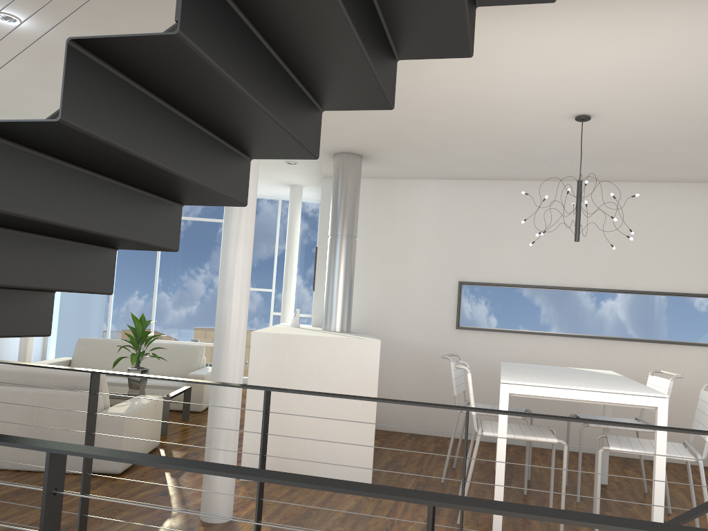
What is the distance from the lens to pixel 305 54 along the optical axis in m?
1.62

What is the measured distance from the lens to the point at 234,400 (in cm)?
282

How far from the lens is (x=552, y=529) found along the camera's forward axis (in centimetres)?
300

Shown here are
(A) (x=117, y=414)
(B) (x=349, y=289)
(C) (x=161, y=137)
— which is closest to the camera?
(C) (x=161, y=137)

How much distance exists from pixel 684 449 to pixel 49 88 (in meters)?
4.48

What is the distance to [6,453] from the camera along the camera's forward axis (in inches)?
133

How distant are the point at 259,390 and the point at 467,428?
5.94 ft

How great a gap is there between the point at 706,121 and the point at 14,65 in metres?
4.18

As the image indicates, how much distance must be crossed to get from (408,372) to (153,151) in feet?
13.2

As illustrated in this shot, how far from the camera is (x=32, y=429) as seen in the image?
3.38 meters

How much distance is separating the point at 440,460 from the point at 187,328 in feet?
15.0

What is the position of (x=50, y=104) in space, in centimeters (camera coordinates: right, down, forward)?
(-229, -134, 461)

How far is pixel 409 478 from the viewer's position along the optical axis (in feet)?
12.3

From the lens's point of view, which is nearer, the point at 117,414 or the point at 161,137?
the point at 161,137

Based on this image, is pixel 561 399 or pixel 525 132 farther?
pixel 525 132

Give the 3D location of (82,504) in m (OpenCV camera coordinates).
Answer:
(-1.00, 0.82, 2.26)

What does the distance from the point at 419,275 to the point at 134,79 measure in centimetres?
406

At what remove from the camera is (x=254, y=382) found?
3.51 m

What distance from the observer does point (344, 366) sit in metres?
3.54

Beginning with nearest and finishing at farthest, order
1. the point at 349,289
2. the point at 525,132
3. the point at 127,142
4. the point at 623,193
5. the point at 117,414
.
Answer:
1. the point at 127,142
2. the point at 117,414
3. the point at 525,132
4. the point at 349,289
5. the point at 623,193

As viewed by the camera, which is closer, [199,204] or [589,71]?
[199,204]

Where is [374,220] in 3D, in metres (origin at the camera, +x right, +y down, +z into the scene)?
(0.18, -0.54, 5.44)

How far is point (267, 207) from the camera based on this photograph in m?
8.02
